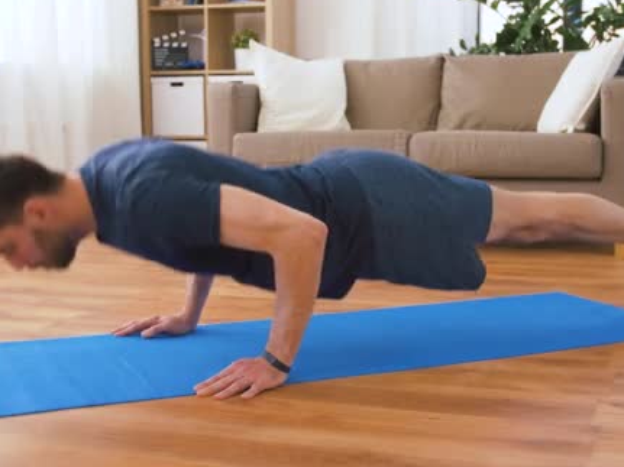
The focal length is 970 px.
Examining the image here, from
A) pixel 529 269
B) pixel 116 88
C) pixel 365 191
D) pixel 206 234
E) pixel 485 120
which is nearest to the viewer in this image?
pixel 206 234

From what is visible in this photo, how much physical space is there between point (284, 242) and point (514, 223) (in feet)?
2.16

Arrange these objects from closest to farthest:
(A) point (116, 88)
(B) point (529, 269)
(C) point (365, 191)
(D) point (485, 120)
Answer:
(C) point (365, 191), (B) point (529, 269), (D) point (485, 120), (A) point (116, 88)

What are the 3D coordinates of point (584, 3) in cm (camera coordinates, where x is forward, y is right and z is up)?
(525, 148, 125)

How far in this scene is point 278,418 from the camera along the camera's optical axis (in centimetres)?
160

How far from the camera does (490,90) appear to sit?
4.13m

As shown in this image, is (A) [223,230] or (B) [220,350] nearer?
(A) [223,230]

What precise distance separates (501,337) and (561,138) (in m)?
1.51

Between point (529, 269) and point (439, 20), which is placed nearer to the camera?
point (529, 269)

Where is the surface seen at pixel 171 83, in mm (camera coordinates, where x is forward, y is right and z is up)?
(5232, -754, 809)

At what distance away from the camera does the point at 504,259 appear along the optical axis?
3.36 m

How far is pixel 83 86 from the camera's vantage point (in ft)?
15.3

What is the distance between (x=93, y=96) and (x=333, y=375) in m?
3.31

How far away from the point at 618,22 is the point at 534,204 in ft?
8.38

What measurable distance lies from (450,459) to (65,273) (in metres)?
2.00

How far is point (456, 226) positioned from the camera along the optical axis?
190 cm

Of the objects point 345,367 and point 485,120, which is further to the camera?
point 485,120

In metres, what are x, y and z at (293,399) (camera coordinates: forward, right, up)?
(1.70, -0.03, -0.29)

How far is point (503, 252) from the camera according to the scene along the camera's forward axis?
11.7 ft

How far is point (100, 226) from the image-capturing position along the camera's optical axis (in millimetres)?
1598

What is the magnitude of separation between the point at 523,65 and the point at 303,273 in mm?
2789

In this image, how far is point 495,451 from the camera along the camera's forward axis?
4.69ft

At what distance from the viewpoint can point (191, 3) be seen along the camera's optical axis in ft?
17.5
